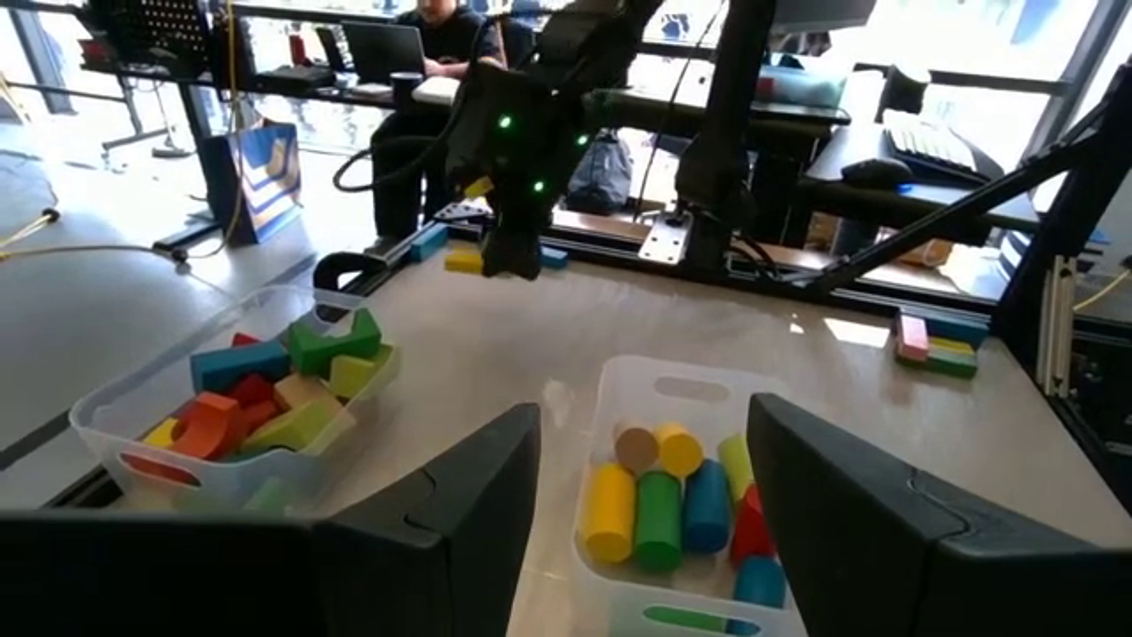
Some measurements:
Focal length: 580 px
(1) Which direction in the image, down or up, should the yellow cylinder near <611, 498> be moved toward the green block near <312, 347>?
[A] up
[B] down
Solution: A
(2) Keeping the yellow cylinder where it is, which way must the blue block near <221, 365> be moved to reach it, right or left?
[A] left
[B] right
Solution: B
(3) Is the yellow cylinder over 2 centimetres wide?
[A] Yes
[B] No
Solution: A
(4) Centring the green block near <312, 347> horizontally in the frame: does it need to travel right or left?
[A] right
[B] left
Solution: A
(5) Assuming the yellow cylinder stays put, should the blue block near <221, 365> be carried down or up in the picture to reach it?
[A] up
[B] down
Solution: B
